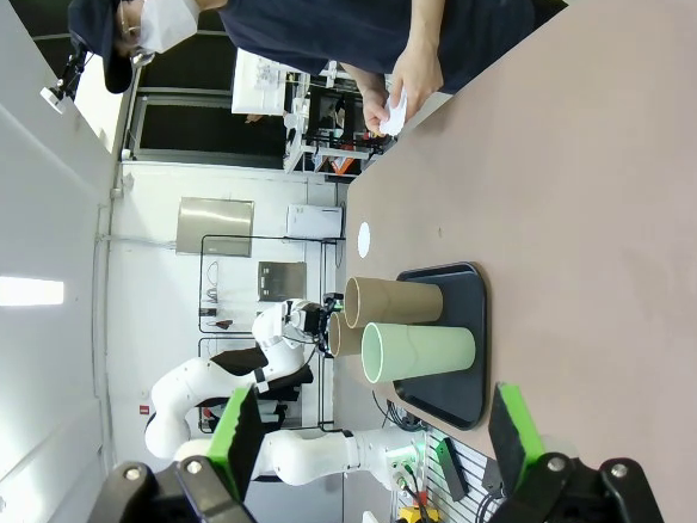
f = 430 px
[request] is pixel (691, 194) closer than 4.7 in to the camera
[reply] No
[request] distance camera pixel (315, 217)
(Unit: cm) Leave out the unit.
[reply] 461.8
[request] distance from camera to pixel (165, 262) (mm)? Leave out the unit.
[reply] 4299
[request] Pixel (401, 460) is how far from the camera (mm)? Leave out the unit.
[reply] 1058
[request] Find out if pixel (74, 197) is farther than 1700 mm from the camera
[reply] Yes
